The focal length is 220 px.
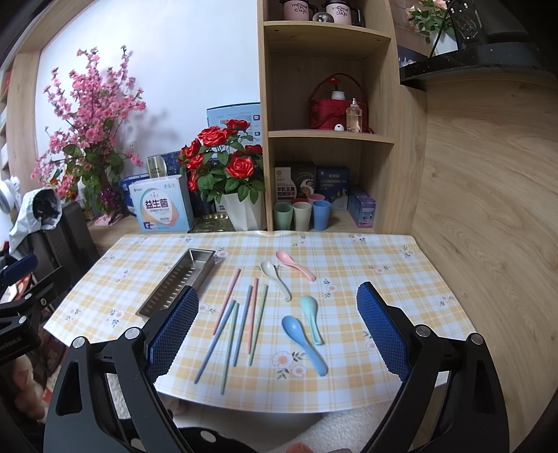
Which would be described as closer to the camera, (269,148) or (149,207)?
(269,148)

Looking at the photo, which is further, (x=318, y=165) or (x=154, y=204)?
(x=318, y=165)

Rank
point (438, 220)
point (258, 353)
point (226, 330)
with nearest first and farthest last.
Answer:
point (258, 353) < point (226, 330) < point (438, 220)

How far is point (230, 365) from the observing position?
338 millimetres

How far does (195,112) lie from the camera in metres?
0.89

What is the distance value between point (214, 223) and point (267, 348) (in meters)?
0.66

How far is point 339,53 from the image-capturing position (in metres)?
0.64

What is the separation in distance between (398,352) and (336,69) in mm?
1048

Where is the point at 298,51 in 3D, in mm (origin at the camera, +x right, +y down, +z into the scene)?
(98, -745, 658)

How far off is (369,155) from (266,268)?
0.63m

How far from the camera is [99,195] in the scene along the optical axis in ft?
3.07

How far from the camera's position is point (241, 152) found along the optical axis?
1.983 ft

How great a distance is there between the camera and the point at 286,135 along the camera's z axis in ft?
1.94

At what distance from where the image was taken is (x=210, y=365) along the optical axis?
1.098ft

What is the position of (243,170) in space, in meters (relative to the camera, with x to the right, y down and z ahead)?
(-0.089, -0.172, 0.589)

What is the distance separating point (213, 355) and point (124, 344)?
0.36 metres

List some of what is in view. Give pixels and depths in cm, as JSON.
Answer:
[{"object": "chopsticks", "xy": [243, 320], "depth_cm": 43.3}]

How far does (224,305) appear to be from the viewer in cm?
47.4
